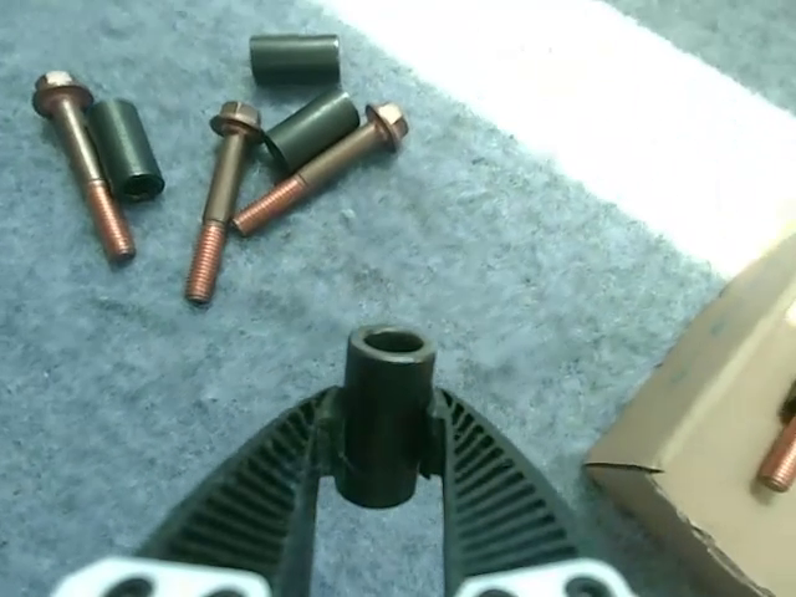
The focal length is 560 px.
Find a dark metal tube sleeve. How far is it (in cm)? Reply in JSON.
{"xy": [115, 123], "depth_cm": 20.4}
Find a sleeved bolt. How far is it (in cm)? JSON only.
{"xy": [386, 129], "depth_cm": 21.2}
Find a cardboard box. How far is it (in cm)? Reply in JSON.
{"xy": [692, 498], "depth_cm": 19.6}
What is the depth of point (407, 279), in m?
0.211
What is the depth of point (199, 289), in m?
0.198
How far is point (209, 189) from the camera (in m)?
0.206
